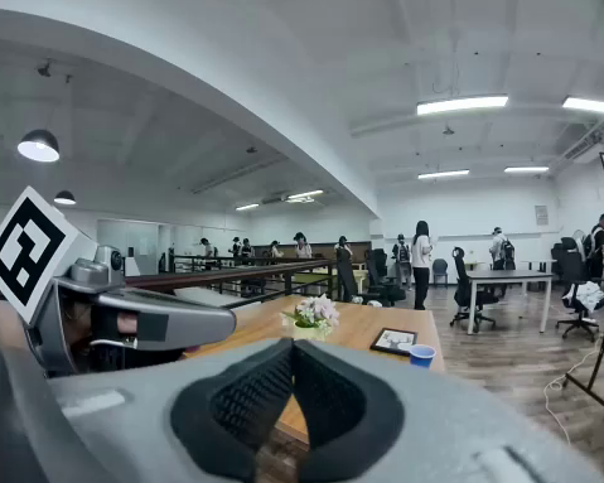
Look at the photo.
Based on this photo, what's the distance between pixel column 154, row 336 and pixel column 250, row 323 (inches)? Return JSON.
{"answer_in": 33.6}
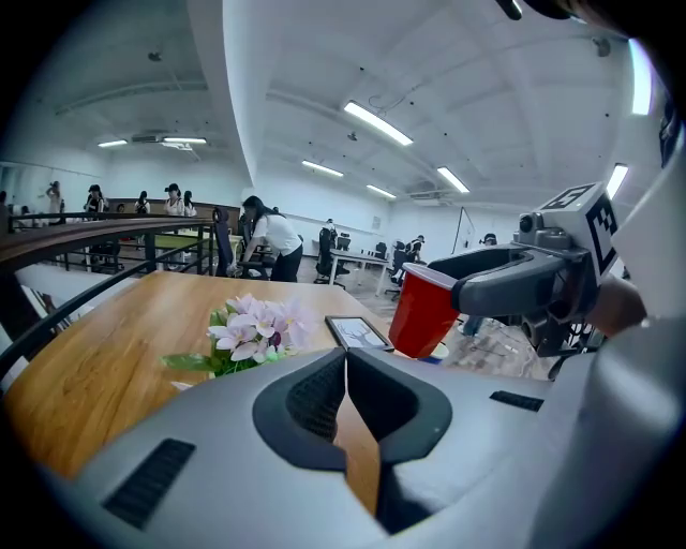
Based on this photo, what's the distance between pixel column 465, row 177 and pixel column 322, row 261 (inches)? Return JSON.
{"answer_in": 181.3}
